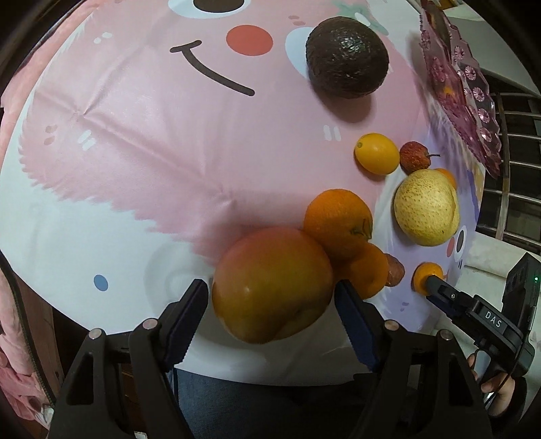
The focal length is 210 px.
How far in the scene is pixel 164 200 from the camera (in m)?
0.111

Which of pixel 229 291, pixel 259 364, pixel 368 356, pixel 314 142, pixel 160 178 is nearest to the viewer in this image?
pixel 368 356

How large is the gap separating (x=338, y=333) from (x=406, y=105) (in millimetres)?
250

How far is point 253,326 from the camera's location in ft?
0.275

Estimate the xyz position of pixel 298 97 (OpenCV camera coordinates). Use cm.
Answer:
(2.0, -9.1, 12.3)

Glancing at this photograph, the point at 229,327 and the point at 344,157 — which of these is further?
the point at 344,157

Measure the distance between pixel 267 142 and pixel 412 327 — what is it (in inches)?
12.94

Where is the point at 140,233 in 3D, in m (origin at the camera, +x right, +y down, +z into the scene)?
(-0.079, 0.003, 0.110)

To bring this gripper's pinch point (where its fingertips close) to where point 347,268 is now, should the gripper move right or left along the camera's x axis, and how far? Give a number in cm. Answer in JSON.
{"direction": "right", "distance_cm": 5.3}

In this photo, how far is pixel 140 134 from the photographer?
9.8cm

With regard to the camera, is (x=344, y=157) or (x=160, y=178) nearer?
(x=160, y=178)

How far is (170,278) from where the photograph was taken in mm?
121

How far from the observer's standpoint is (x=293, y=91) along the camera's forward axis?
0.121 metres

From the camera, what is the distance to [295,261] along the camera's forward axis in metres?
0.090

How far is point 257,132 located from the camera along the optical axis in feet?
0.394

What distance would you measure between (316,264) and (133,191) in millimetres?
110

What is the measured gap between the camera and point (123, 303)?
11.2 cm

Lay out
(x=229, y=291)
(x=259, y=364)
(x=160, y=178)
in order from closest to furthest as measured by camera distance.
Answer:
(x=229, y=291), (x=160, y=178), (x=259, y=364)

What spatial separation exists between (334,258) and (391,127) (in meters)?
0.138

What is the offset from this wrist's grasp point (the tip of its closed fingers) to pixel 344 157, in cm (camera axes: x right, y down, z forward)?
(5.7, -8.9, 1.2)

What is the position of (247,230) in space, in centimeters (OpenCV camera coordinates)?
(-1.4, 0.1, 13.1)

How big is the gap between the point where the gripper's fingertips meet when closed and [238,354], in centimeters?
7.5

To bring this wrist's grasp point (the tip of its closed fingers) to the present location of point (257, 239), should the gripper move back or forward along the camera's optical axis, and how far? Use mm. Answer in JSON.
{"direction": "back", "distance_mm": 30}

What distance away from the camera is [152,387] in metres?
0.041

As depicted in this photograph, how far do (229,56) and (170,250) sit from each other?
0.134 metres

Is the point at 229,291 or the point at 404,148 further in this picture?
the point at 404,148

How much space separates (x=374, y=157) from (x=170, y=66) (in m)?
0.151
